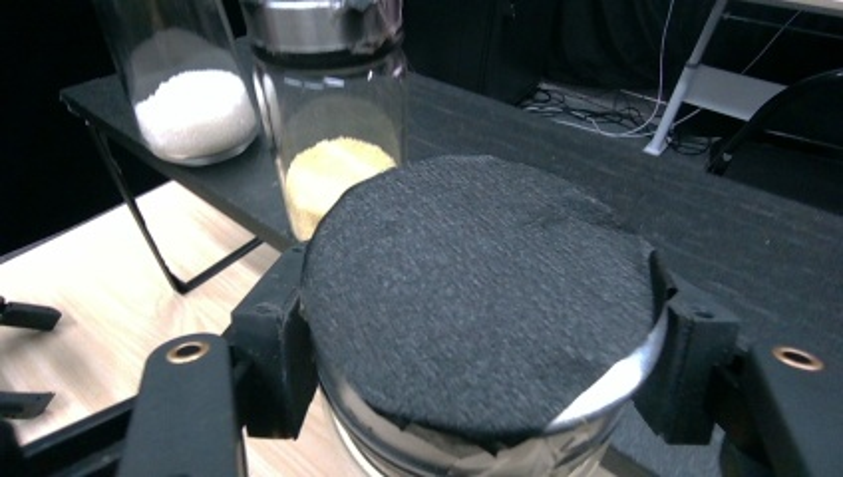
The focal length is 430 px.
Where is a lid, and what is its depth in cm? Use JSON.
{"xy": [299, 26], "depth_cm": 13.3}
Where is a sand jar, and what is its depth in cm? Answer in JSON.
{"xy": [168, 34], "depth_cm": 20.2}
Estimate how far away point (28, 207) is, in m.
1.15
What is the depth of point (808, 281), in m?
0.20
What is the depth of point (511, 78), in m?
1.91
